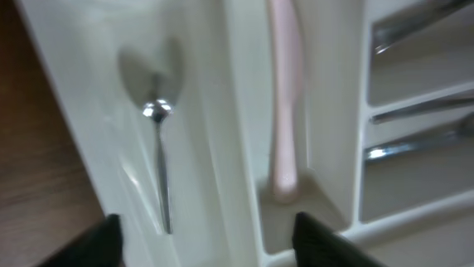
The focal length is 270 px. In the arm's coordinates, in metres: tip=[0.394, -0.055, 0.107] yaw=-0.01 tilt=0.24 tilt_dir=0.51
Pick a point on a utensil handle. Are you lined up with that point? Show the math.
Utensil handle: pixel (162, 159)
Going straight down, the gripper lands at: (176, 126)
Gap right in the image ~ -0.012 m
Gap up in the image ~ -0.026 m
Image right, in the arm's axes = (cos(yaw), sin(yaw)) = (cos(-0.01), sin(-0.01)) = (1.000, -0.010)
Image up, in the arm's axes = (-sin(yaw), cos(yaw)) = (0.010, 1.000)
Move = gap right * image right + gap up * image up = -0.012 * (1.000, -0.010) + (-0.026) * (0.010, 1.000) = (-0.012, -0.026) m
New position = tip + move = (0.394, -0.055) + (-0.012, -0.026) = (0.382, -0.081) m
Distance to move = sqrt((-0.012)**2 + (-0.026)**2) = 0.029 m
Lined up (within 0.02 m)? 0.029 >= 0.02, so no
